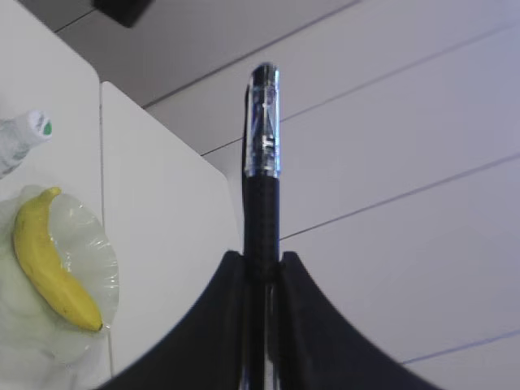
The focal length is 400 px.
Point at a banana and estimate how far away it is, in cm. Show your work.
Position in the image: (57, 284)
Edges: (31, 199), (70, 322)
Size in the image = sqrt((70 - 31)^2 + (322 - 199)^2) = 129 px
True size ≈ 16.8 cm
Depth = focal length * true size / size in the image = 400 * 16.8 / 129 = 52.1 cm
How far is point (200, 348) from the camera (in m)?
0.071
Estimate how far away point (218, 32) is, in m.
1.510
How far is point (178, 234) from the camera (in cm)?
94.0
